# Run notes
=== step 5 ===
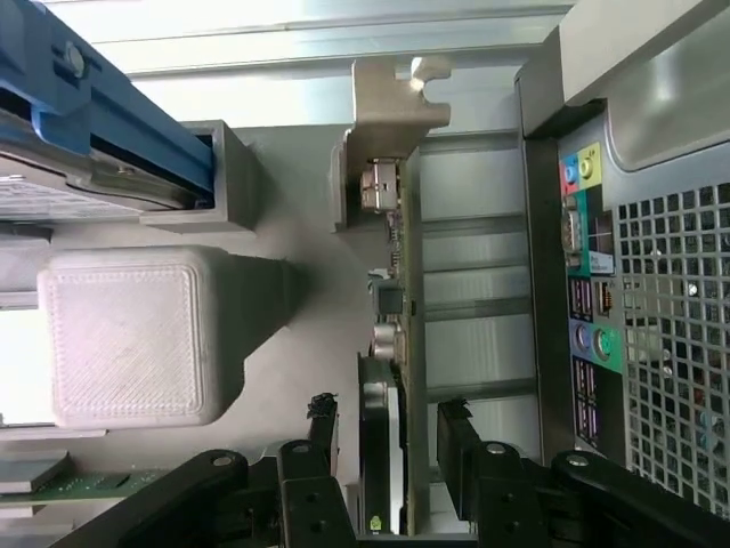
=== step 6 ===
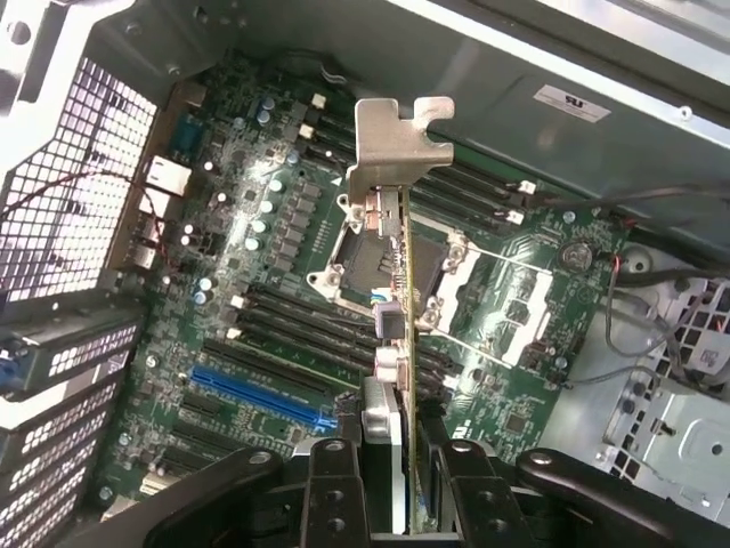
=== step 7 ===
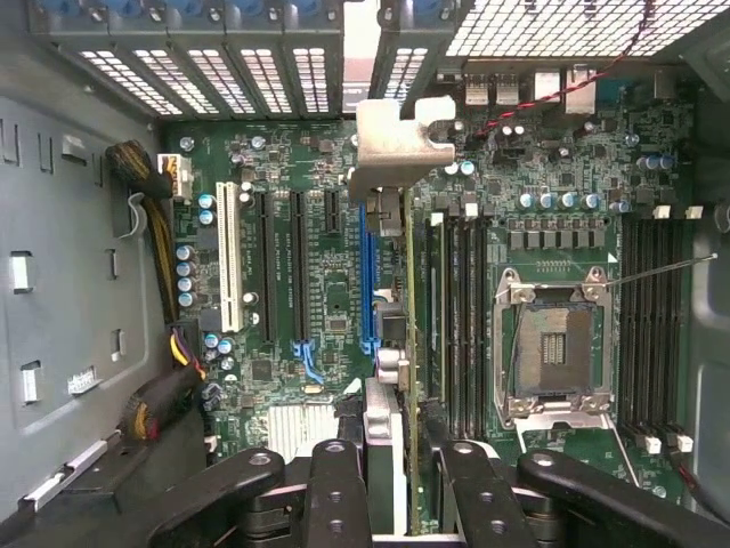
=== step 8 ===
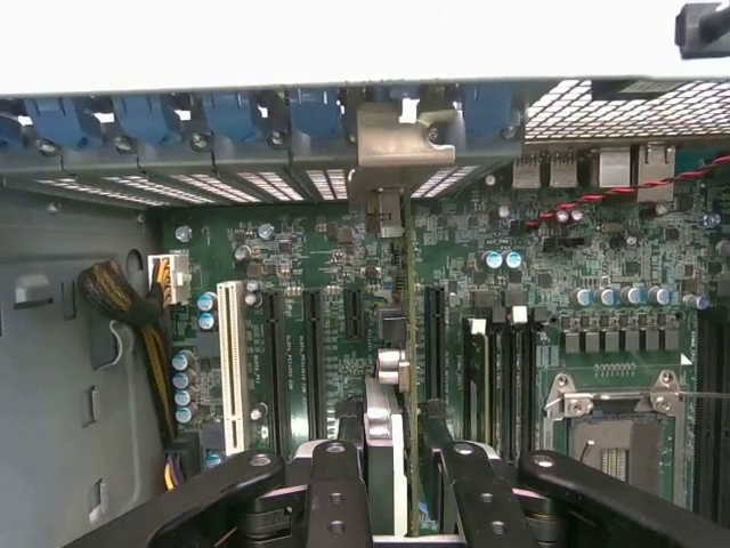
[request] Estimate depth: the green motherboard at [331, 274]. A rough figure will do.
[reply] Close to 23 centimetres.
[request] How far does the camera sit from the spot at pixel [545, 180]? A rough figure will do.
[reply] It's about 22 centimetres away.
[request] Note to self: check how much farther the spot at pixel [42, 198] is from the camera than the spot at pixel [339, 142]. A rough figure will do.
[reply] Estimated 3 centimetres.
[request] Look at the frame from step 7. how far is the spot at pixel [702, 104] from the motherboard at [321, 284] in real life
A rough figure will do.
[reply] Around 26 centimetres.
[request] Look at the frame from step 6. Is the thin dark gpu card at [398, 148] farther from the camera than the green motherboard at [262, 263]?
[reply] No.
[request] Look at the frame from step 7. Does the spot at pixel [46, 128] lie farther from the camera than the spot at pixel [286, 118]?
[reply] No.
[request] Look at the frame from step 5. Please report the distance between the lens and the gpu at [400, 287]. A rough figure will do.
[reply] The camera is 14 centimetres from the gpu at [400, 287].
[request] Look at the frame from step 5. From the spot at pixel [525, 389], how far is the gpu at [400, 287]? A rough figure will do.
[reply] Close to 12 centimetres.
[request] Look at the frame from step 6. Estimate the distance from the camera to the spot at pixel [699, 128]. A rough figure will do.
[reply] 16 centimetres.
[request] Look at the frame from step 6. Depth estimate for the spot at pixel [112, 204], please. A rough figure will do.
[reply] I'd estimate 25 centimetres.
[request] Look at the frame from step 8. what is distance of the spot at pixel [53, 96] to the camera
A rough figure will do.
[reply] 8 centimetres.
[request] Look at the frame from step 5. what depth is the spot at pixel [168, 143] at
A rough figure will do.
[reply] Maybe 13 centimetres.
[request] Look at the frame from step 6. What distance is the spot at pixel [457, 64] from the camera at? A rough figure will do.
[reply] The depth is 20 centimetres.
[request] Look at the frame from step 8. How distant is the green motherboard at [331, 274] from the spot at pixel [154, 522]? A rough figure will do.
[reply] Around 16 centimetres, point to point.
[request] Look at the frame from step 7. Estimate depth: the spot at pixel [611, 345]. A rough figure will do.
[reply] Estimated at 29 centimetres.
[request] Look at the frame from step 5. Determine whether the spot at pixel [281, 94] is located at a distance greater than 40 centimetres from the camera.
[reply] No.
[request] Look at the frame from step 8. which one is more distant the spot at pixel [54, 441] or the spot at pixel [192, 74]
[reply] I'd go with the spot at pixel [54, 441].
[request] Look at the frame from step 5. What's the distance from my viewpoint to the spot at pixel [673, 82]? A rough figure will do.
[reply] Somewhere near 15 centimetres.
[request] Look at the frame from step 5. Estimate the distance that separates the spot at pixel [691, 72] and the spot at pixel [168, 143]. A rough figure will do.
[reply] It comes to 16 centimetres.
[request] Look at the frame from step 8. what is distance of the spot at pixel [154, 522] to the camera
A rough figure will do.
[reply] The depth is 8 centimetres.
